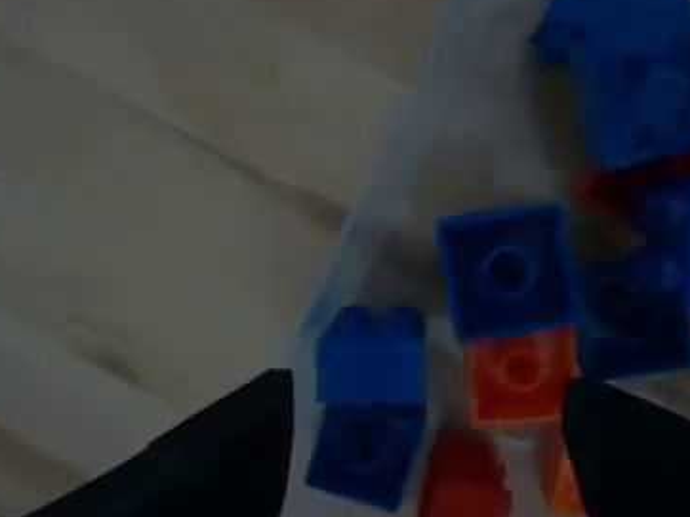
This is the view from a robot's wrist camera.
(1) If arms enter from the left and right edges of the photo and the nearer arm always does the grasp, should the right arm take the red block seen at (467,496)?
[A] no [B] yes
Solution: B
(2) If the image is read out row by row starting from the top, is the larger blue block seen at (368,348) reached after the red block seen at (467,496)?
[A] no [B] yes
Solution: A
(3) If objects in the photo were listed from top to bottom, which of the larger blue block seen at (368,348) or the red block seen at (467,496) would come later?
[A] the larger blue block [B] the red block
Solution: B
